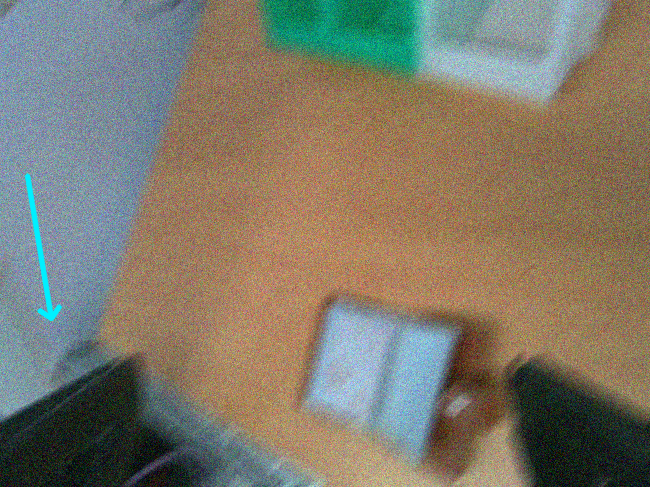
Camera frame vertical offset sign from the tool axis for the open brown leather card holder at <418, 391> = down
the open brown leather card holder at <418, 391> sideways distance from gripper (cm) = right by 6.8
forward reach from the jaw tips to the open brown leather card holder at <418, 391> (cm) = 14.2
